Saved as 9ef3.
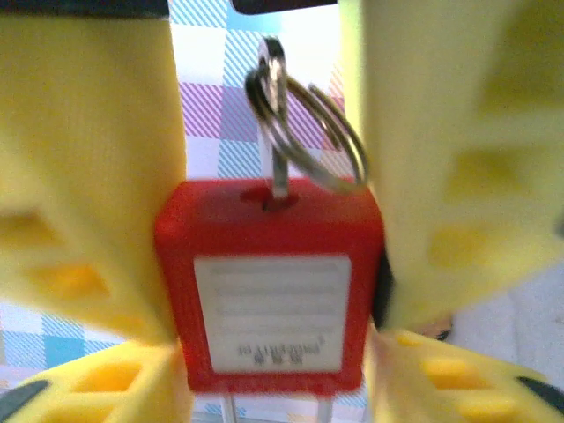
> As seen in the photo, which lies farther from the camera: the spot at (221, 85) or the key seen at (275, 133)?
The spot at (221, 85).
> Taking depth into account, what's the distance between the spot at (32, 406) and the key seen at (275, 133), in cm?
About 6.0 centimeters.
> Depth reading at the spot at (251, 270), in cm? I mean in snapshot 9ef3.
About 6.1 centimeters.
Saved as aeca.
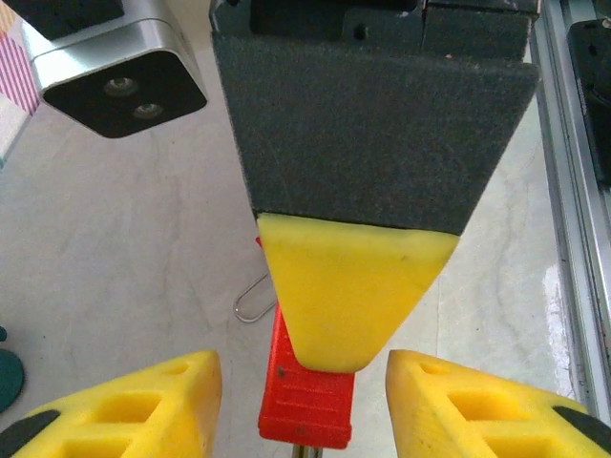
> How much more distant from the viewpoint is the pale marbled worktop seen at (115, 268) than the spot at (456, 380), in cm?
About 34.2 centimeters.
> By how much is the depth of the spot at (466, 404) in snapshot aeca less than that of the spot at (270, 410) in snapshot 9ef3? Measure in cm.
67.6 centimeters.
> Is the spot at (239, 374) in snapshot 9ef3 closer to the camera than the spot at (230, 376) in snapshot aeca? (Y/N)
Y.
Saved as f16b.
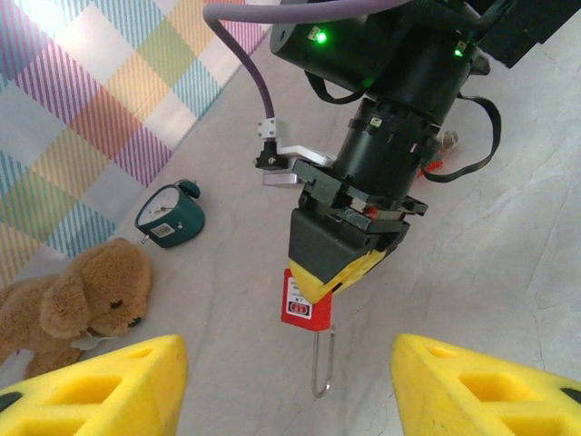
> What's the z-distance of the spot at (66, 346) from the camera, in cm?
About 46.0 centimeters.
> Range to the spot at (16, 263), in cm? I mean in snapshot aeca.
About 45.8 centimeters.
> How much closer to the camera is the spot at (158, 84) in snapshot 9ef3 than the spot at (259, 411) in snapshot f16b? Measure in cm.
26.8 centimeters.
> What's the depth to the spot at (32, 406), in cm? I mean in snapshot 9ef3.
About 5.6 centimeters.
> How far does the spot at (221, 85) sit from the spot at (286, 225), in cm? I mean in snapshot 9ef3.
About 57.1 centimeters.
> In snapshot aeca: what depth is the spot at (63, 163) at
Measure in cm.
About 52.1 centimeters.
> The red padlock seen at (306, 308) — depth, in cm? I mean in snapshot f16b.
About 28.2 centimeters.
